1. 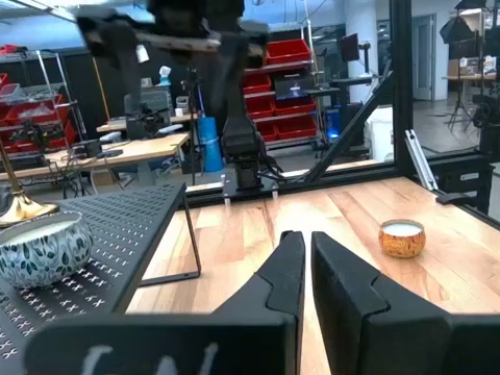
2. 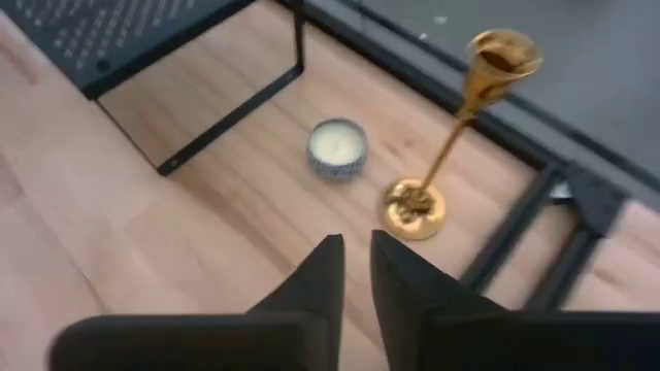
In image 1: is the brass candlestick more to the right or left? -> Left
